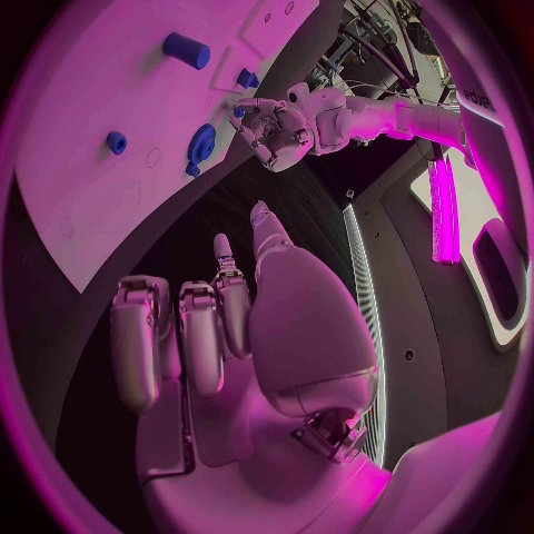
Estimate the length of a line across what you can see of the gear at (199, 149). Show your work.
Physical size ≈ 5.6 cm
Edges: (193, 162), (211, 127)
Apparent size = √((211 - 193)² + (162 - 127)²) = 39 px
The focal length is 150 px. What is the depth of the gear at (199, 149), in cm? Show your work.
Depth = focal length × physical size / apparent size = 150 × 5.6 / 39 = 21.5 cm
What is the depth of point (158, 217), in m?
0.263
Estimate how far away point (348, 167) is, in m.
2.250
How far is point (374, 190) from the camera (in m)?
2.300
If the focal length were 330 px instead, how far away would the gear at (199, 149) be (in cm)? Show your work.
Depth = focal length × physical size / apparent size = 330 × 5.6 / 39 = 47.4 cm
